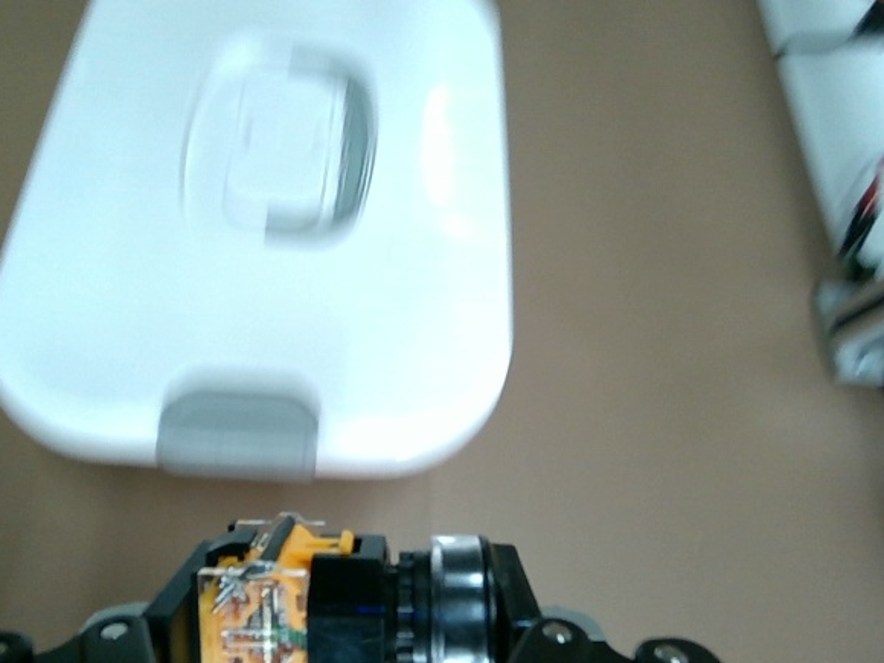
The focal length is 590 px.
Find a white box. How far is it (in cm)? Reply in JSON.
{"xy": [261, 232], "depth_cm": 28.3}
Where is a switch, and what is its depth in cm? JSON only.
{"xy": [316, 622], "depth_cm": 11.7}
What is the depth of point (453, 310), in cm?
27.8
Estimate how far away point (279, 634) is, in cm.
12.1
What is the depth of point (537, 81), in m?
0.560
